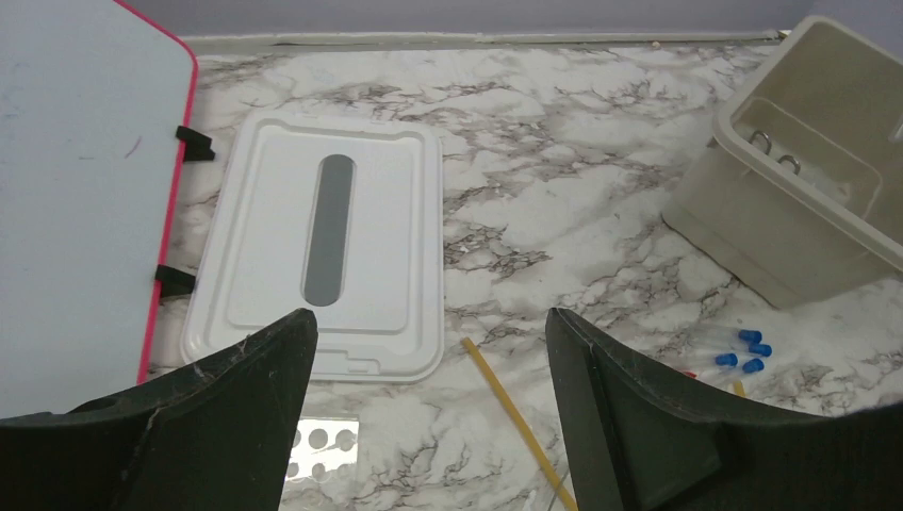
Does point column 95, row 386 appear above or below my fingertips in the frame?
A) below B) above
A
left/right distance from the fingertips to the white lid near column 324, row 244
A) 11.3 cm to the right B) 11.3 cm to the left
B
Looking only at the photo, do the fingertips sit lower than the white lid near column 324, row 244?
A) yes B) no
A
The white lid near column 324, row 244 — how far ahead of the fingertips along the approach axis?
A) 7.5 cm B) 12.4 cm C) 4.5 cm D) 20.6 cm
D
